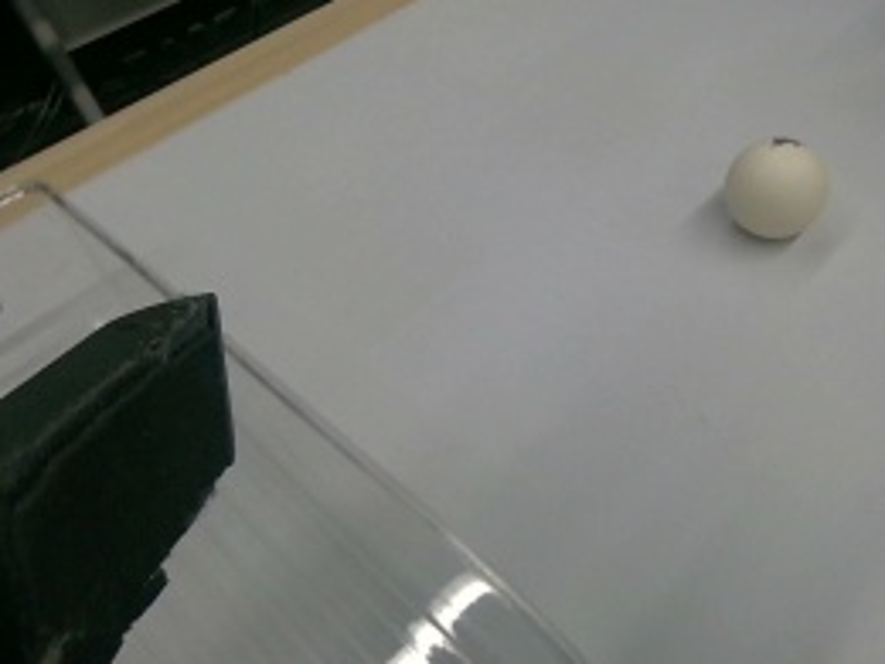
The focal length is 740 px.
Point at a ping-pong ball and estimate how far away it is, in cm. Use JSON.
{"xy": [777, 182], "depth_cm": 28.4}
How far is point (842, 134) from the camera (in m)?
0.36
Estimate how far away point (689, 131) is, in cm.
37.0
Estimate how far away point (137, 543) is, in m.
0.07
